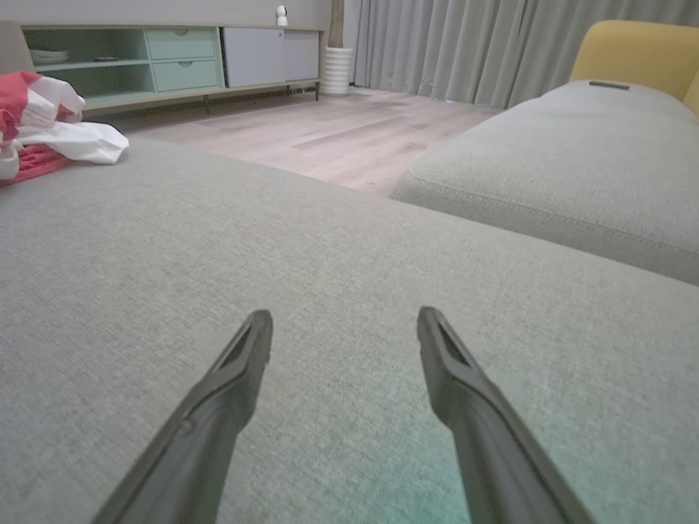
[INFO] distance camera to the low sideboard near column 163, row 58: 1.92 metres.
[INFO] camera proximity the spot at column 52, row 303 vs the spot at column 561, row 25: The spot at column 52, row 303.
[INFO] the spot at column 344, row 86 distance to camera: 3.38 metres.
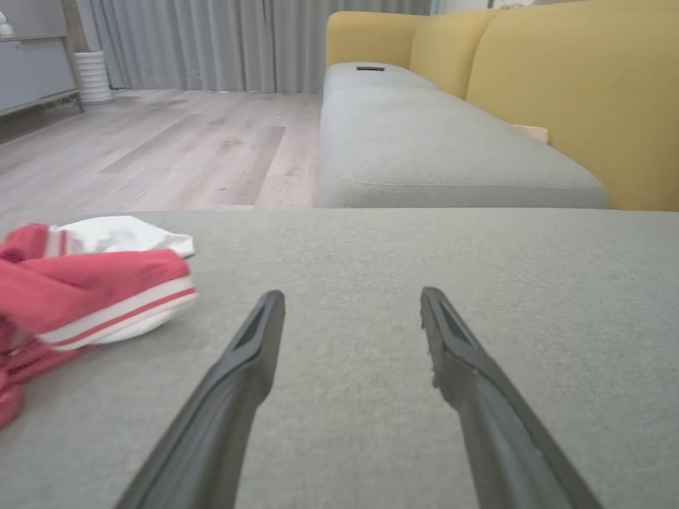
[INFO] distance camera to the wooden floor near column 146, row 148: 1.88 metres.
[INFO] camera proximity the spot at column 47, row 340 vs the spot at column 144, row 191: The spot at column 47, row 340.
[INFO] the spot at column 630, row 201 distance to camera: 0.66 metres.
